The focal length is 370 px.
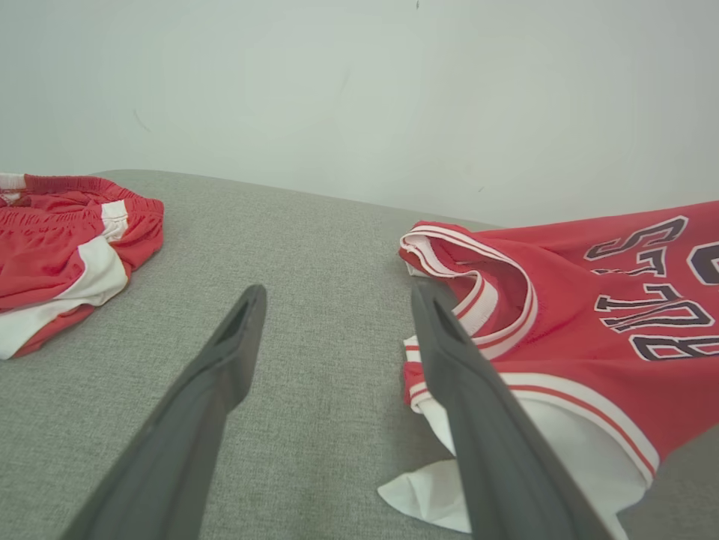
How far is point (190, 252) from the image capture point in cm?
30.0

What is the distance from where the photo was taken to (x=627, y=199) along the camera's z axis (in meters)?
0.699

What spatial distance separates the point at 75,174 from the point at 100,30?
0.810ft

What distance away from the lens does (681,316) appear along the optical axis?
275mm

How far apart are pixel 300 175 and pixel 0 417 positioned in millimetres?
550

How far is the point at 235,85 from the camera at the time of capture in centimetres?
57.1

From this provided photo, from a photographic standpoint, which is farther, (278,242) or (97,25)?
(97,25)

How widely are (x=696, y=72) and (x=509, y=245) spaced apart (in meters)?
0.600

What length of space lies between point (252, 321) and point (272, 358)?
0.144 m

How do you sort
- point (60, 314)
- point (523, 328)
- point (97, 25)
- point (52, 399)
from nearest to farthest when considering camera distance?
point (52, 399), point (60, 314), point (523, 328), point (97, 25)

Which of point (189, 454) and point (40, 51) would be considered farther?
point (40, 51)

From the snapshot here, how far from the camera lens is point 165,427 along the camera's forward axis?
2.34 inches

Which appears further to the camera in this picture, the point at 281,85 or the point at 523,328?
the point at 281,85

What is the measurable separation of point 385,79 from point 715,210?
0.457 meters

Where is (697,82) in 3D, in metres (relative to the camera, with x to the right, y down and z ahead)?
(0.558, -0.310, 0.608)

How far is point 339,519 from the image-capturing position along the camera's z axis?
6.49 inches

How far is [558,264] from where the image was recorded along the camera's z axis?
29.3cm

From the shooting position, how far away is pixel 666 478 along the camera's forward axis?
21.6 centimetres

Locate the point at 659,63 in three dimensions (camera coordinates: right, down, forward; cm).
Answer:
(48.0, -33.1, 59.2)

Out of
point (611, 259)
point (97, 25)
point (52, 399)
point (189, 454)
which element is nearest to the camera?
point (189, 454)

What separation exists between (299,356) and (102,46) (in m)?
0.616

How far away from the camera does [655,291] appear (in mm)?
293

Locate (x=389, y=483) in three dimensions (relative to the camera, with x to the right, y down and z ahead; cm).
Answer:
(1.6, 11.0, 18.1)
